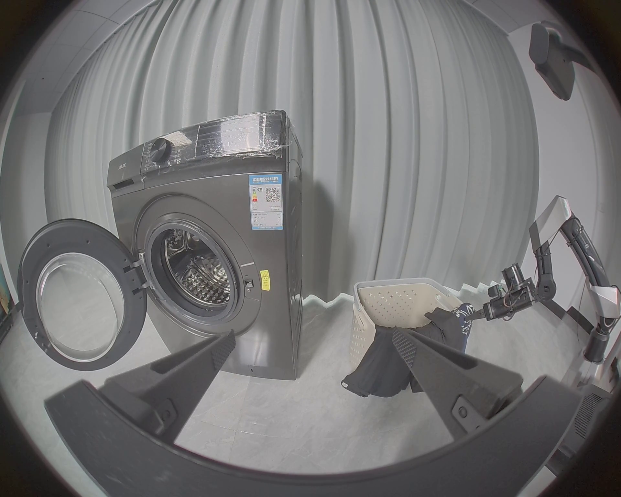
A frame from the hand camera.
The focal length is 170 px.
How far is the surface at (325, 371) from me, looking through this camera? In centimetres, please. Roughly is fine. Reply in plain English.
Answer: Judging by eye, the surface at (325, 371) is 60 centimetres from the camera.
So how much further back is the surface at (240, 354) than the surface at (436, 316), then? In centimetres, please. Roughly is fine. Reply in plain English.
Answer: Seen from the camera, the surface at (240, 354) lies further off than the surface at (436, 316) by about 8 centimetres.
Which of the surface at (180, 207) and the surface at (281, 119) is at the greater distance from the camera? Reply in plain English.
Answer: Between the surface at (180, 207) and the surface at (281, 119), the one lying at greater depth is the surface at (180, 207).
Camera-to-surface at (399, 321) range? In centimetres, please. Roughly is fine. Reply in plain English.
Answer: Relative to the camera, the surface at (399, 321) sits at a depth of 70 centimetres.
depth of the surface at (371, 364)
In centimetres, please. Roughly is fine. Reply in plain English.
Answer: The z-distance from the camera to the surface at (371, 364) is 40 centimetres.
